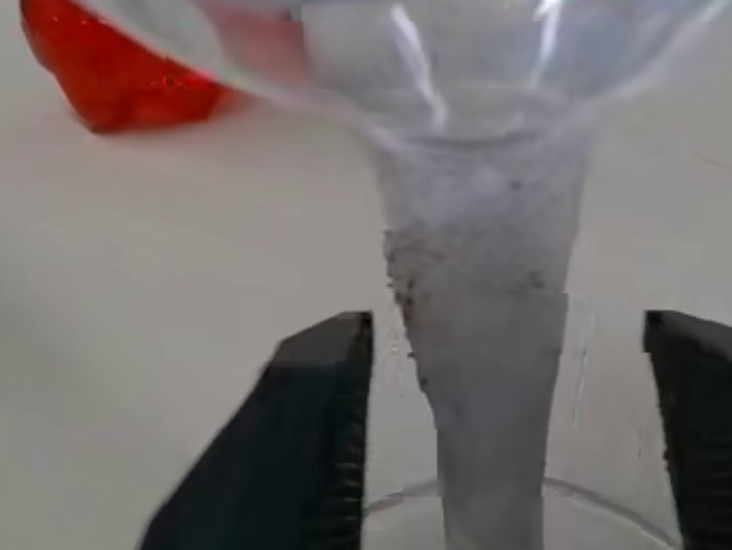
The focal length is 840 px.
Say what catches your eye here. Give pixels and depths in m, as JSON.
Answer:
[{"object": "stem", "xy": [476, 368], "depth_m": 0.076}]

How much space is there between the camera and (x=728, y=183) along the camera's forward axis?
0.693 ft

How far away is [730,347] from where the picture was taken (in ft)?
0.261

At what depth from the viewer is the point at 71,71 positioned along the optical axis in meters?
0.245

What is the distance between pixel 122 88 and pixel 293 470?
205 mm

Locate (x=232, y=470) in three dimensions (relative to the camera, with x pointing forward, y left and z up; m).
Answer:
(0.069, 0.011, -0.016)

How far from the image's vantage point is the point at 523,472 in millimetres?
82

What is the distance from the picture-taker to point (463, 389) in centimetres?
7.8

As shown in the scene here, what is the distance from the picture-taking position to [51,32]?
23.7 cm

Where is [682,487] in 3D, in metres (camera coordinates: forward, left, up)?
(0.085, -0.033, -0.022)

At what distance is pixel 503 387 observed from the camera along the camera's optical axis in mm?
76

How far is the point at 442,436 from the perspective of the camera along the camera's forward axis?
0.085 metres
